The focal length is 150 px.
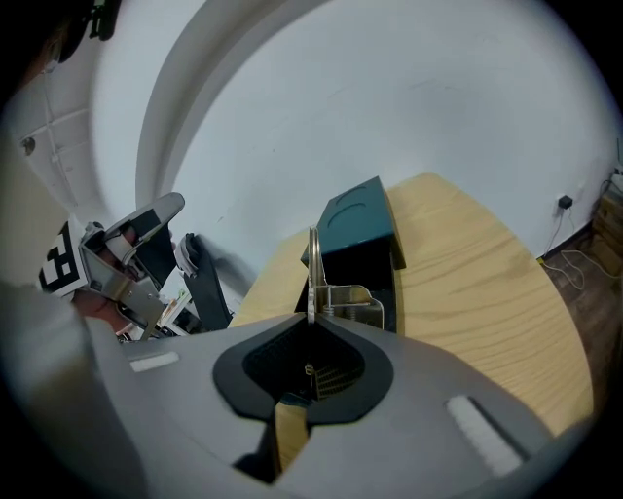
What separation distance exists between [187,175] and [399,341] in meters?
0.912

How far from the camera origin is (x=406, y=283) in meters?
0.166

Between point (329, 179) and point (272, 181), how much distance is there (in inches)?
7.87

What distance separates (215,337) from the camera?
0.202 ft

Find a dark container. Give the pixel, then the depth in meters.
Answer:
(381, 284), 0.194 meters

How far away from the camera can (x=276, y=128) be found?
0.368 metres

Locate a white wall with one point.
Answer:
(389, 88)

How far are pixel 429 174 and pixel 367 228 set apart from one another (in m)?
0.309

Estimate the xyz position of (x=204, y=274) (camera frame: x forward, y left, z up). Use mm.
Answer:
(742, 624, -163)

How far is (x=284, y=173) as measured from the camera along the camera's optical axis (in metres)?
0.450

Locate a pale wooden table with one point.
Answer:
(476, 284)

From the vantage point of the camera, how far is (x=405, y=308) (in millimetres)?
145

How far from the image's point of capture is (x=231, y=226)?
2.178ft

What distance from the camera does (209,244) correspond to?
2.659 ft

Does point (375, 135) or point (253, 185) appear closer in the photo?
point (375, 135)

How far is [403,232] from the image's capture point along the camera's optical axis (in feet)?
0.760

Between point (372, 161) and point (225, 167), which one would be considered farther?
point (225, 167)

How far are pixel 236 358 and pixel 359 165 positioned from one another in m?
0.463

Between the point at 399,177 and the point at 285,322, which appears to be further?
the point at 399,177

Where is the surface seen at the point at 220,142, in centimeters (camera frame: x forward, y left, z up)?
(42.8, 34.0, 38.7)
